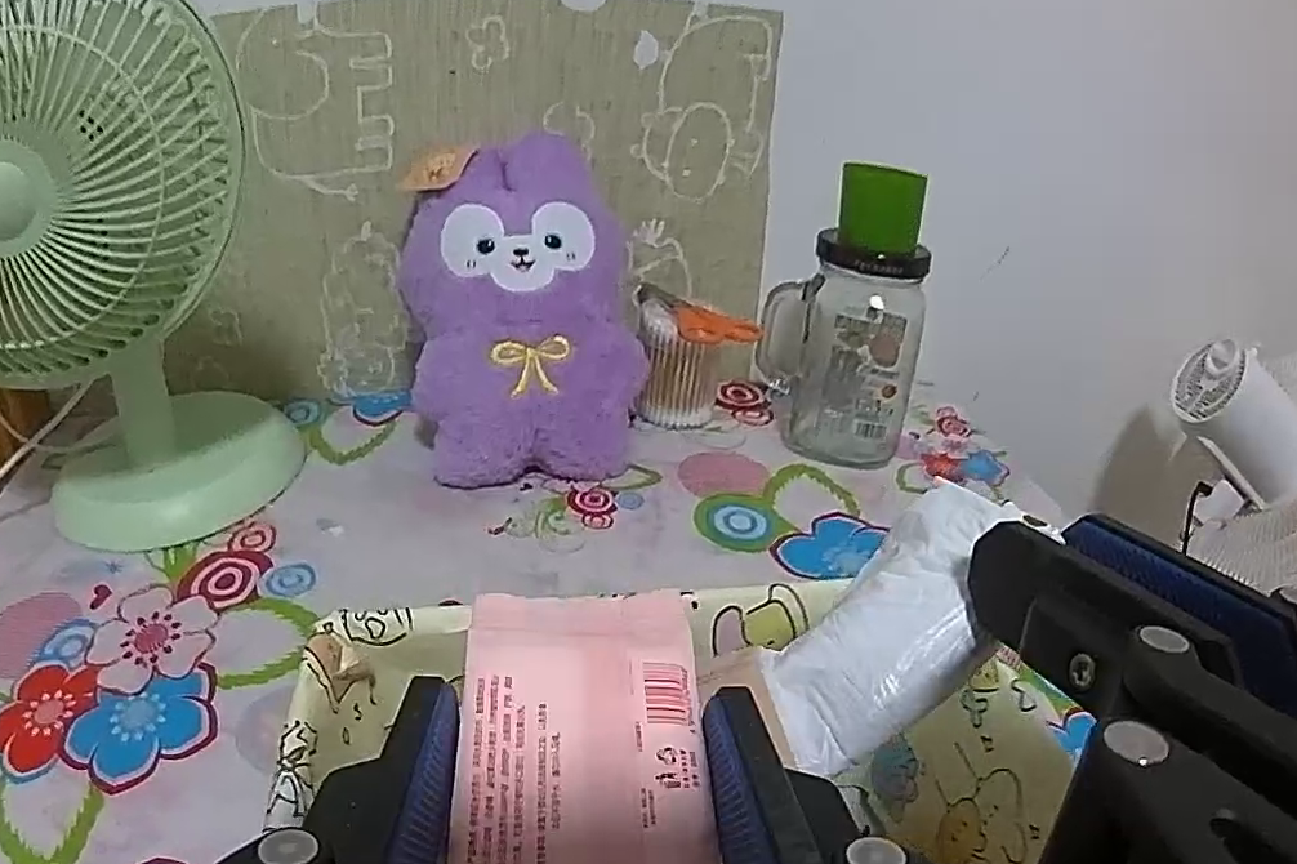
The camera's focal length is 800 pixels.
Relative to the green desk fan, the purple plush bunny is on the right in the image.
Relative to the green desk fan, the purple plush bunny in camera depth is farther.
